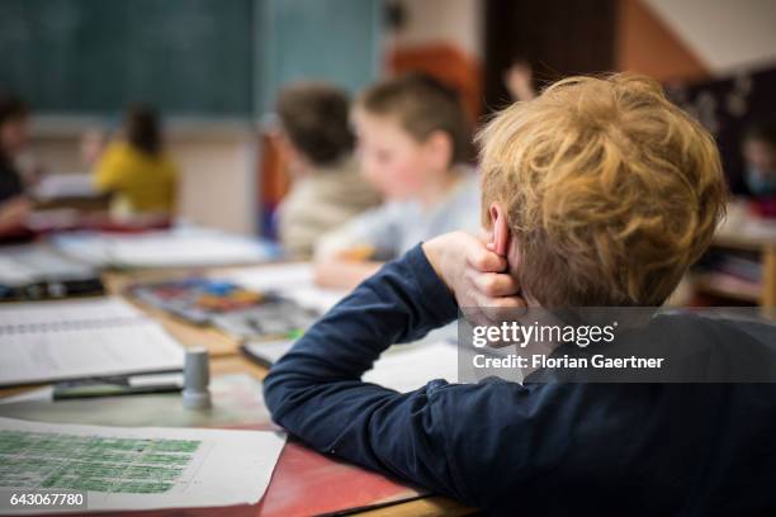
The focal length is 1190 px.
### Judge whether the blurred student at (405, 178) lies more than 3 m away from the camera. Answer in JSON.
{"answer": false}

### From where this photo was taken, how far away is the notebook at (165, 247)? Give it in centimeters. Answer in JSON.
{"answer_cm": 202.8}

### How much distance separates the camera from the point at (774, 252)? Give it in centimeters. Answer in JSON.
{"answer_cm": 259.8}

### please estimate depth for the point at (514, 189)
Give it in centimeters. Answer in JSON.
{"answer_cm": 92.9}

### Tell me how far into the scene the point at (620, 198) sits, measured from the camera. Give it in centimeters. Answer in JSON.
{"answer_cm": 88.3}

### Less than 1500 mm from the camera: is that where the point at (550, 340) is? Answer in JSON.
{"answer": true}

